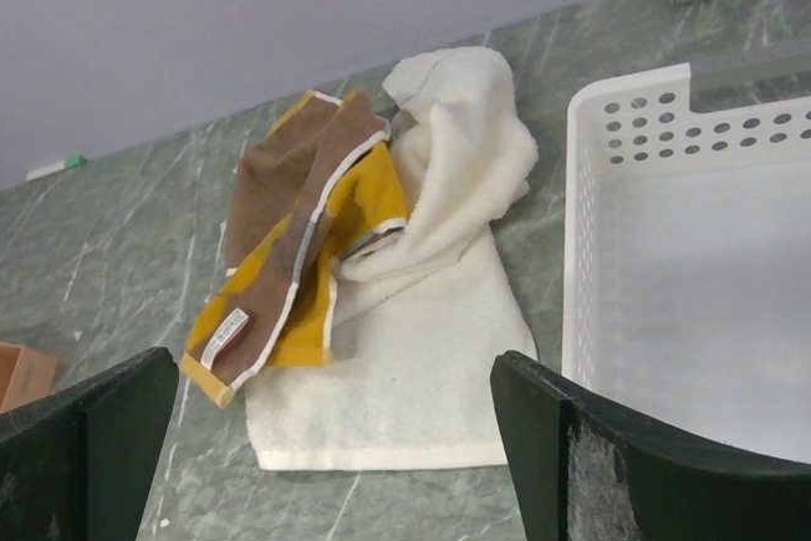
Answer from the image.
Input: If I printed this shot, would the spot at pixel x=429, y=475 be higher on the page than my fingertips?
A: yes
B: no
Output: B
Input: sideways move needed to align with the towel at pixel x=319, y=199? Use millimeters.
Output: left by 20 mm
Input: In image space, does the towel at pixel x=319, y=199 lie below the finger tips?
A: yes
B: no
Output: B
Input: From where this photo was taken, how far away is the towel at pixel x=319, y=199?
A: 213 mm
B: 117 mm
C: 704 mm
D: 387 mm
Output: D
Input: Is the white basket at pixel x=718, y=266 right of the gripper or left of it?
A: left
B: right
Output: B
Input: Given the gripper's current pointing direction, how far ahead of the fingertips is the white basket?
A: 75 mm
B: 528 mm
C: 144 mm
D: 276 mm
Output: C
